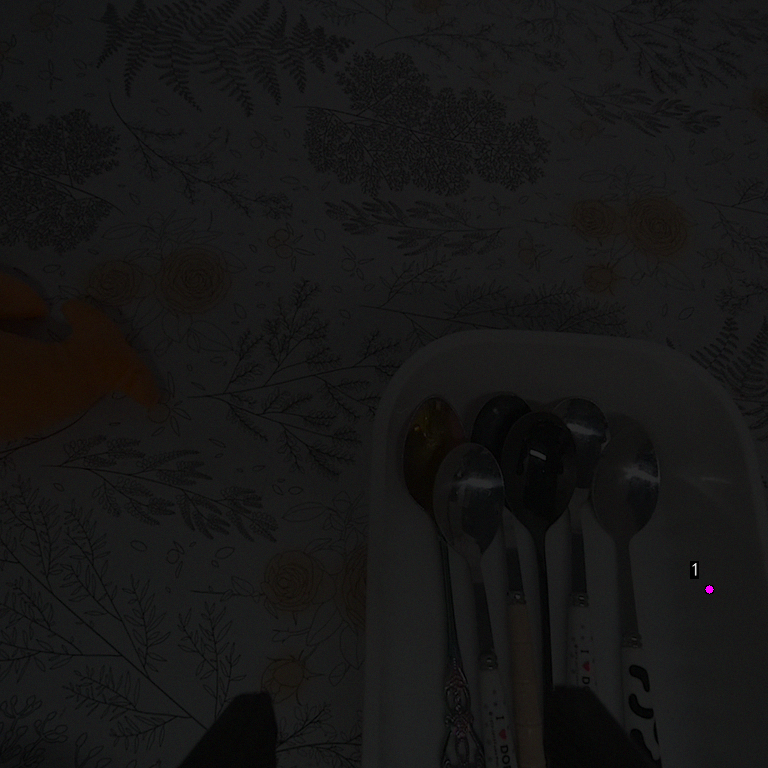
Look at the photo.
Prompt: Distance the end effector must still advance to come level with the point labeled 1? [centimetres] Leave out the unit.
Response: 12.6

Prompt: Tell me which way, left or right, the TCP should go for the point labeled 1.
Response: right

